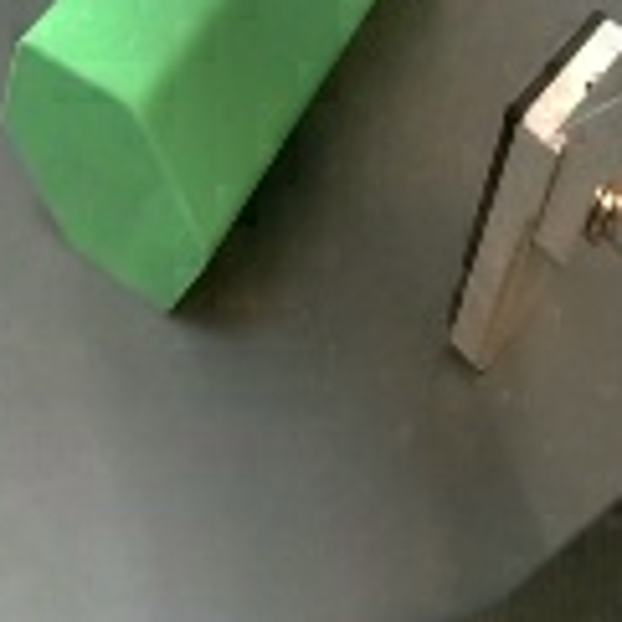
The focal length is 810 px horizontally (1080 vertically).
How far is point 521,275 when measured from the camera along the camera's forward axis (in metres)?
0.123

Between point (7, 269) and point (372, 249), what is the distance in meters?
0.064

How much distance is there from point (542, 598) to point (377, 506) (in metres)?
0.026

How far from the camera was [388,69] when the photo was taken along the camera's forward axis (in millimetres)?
162

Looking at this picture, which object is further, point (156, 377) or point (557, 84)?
point (156, 377)

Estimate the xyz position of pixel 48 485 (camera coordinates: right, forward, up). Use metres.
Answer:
(-0.040, 0.119, -0.020)

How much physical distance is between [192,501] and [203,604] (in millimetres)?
12

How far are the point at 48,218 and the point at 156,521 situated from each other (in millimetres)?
50

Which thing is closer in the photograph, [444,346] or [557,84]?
[557,84]

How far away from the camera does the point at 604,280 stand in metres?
0.140

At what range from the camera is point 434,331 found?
0.134 metres

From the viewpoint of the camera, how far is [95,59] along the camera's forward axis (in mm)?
108

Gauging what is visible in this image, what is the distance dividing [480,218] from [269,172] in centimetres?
4.4

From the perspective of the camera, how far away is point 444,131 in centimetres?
15.5

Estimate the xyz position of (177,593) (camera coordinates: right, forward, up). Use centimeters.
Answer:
(-1.9, 11.3, -3.0)

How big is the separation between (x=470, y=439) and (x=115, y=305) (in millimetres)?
60

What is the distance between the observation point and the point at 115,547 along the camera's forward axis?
0.378 ft

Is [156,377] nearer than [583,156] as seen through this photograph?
No

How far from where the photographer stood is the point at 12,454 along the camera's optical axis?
121mm

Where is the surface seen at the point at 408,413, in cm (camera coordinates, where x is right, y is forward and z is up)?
(1.5, 12.7, -1.2)

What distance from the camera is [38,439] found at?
0.122 metres
